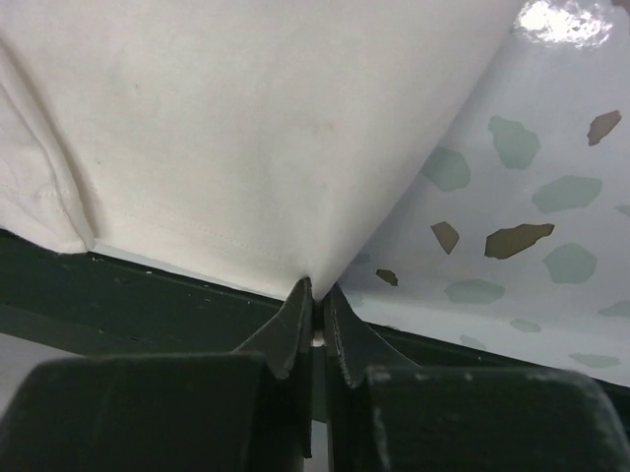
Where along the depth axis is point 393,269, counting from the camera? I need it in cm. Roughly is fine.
14 centimetres.

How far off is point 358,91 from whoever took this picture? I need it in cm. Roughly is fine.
9 centimetres.

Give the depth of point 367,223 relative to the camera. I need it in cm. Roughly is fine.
12 centimetres.

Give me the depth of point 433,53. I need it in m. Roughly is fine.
0.08 metres.

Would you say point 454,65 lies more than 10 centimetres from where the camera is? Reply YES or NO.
NO.

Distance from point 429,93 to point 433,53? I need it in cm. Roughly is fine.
1 centimetre.

